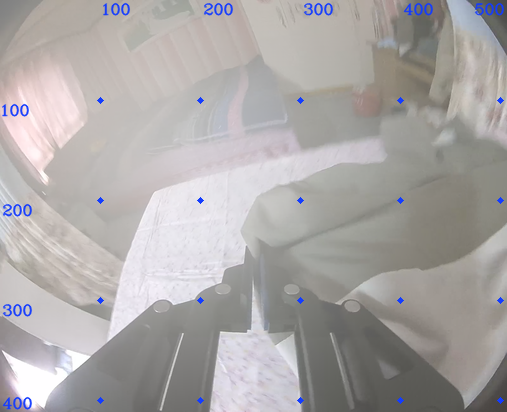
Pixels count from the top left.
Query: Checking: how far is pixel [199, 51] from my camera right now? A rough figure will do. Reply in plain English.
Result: Along the camera's viewing axis, pixel [199, 51] is 2096 mm out.
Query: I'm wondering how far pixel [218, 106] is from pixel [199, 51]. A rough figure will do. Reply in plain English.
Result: The real-world distance between pixel [199, 51] and pixel [218, 106] is approximately 1847 mm.
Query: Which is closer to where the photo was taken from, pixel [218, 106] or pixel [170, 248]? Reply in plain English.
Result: Comparing pixel [218, 106] with pixel [170, 248], the nearer to the camera is pixel [170, 248].
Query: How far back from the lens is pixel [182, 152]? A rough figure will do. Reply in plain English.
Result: As far as I can tell, pixel [182, 152] is 1110 mm from the camera.
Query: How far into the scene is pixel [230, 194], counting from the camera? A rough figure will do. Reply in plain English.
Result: The range from the camera to pixel [230, 194] is 291 mm.
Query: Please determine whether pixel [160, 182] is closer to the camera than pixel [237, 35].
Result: yes
